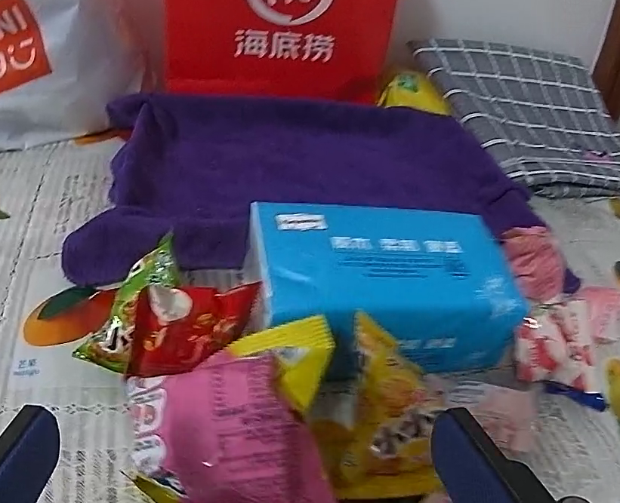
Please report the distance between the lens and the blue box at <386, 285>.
I'd say 9.1 inches.
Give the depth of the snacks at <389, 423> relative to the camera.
Maybe 7.4 inches.
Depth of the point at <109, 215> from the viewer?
10.3 inches, roughly.
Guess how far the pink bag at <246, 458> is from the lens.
It's about 6.0 inches away.
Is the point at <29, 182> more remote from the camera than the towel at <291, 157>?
Nope.
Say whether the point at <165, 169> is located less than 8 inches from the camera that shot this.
Nope.
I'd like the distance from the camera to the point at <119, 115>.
Close to 15.4 inches.
